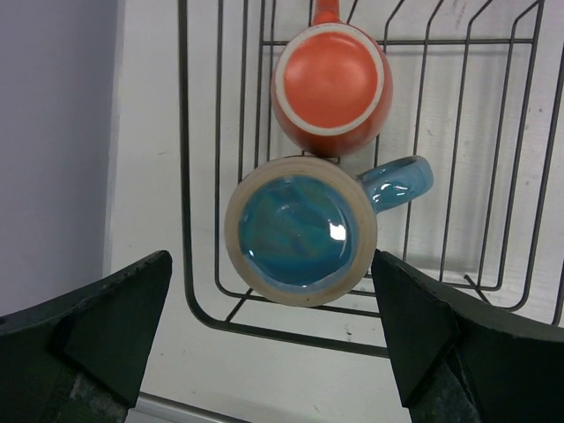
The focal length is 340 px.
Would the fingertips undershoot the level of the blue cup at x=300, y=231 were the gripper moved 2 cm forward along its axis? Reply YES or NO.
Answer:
YES
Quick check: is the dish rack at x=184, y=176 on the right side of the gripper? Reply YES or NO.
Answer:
NO
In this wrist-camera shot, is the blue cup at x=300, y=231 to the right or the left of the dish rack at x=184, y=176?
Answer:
right
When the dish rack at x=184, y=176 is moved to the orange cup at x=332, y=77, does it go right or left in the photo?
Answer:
right
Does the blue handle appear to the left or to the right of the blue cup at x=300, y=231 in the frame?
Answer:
right
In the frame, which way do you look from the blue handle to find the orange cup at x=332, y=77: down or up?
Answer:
up
